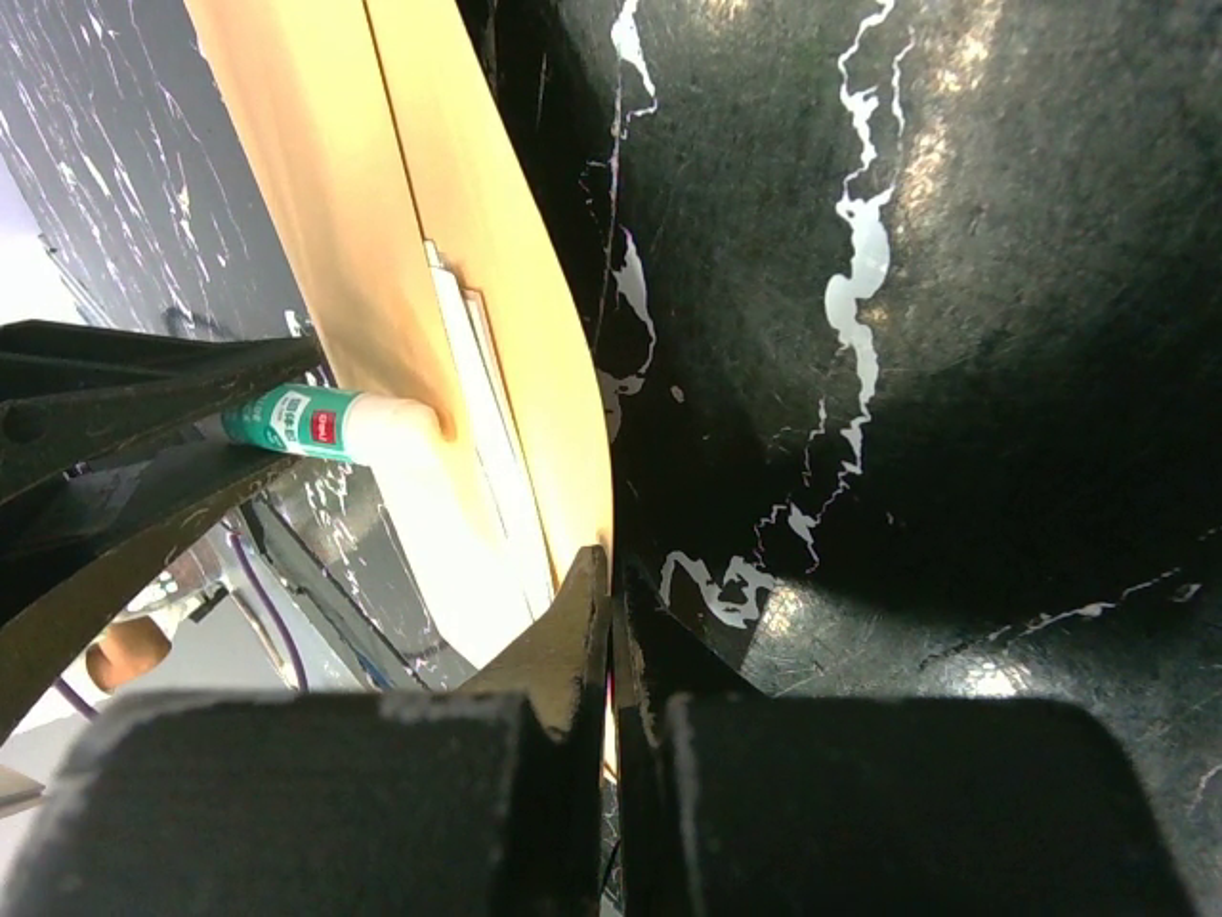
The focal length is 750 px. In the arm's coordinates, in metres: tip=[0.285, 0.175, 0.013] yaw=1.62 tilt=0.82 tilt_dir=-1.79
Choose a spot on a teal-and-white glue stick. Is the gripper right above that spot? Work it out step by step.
Teal-and-white glue stick: at (337, 425)
Where the gripper would land: (636, 544)
Offset right in the picture ≈ -0.086 m
Offset up in the picture ≈ -0.003 m
Picture right, in the arm's axes = (cos(yaw), sin(yaw)) = (cos(1.62), sin(1.62)) = (-0.049, 0.999)
Picture up, in the arm's axes = (-sin(yaw), cos(yaw)) = (-0.999, -0.049)
Move = offset right × picture right + offset up × picture up = -0.086 × (-0.049, 0.999) + (-0.003) × (-0.999, -0.049) = (0.007, -0.086) m
New position = tip + move = (0.285, 0.175) + (0.007, -0.086) = (0.292, 0.089) m
Length of the move = √(0.007² + (-0.086)²) = 0.086 m
Lined up (within 0.02 m)? 0.086 ≥ 0.02, so no
